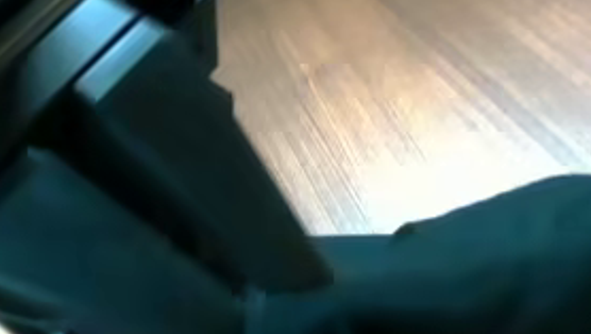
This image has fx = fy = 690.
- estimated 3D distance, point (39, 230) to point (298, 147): 49.2 cm.
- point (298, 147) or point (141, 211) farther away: Point (298, 147).
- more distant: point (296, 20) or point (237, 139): Point (296, 20).
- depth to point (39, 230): 9.3 cm.
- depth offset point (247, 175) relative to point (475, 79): -46.4 cm.
